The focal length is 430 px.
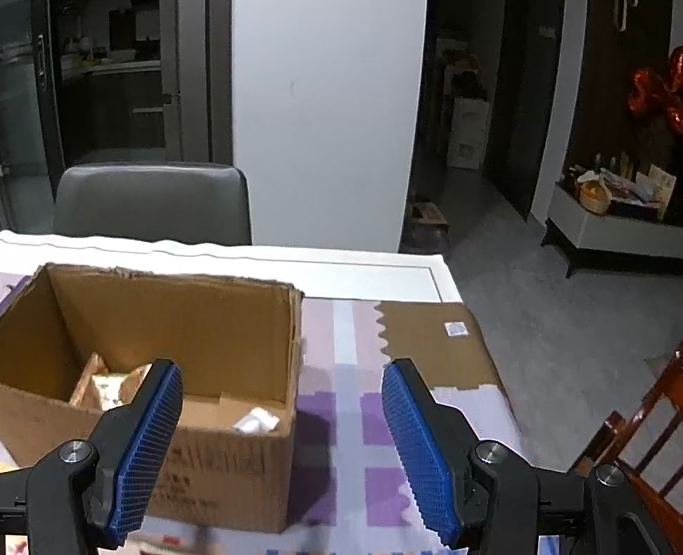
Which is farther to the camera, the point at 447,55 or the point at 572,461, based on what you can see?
the point at 447,55

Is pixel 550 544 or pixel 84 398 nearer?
pixel 550 544

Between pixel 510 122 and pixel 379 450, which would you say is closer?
pixel 379 450

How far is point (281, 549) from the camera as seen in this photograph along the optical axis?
0.289 meters

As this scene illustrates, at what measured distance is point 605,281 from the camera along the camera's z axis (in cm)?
210.1

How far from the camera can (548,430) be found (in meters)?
1.280

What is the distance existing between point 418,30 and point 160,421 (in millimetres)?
1333

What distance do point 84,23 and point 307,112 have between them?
305.3cm

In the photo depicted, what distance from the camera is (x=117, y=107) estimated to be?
2.927 metres

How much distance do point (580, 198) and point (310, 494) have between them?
2.106 meters

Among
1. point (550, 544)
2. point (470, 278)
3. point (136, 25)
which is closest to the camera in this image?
point (550, 544)

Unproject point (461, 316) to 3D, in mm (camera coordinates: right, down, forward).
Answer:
(161, 53, 567)

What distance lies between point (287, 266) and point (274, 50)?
2.763ft

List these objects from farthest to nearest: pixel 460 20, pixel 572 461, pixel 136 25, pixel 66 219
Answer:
pixel 460 20 > pixel 136 25 > pixel 572 461 > pixel 66 219

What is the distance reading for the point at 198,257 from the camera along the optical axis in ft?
2.099

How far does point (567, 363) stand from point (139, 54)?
359.9cm

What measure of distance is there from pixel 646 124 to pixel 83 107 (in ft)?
13.123

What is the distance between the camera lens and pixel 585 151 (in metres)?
2.078

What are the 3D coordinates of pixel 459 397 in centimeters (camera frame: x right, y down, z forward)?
(12.9, 12.8, 44.5)

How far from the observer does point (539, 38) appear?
2325 millimetres

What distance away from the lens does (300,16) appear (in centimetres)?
110.5

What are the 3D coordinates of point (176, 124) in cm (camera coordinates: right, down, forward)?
(-61.9, -58.2, 149.8)

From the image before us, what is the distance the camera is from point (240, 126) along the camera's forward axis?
128.4 cm
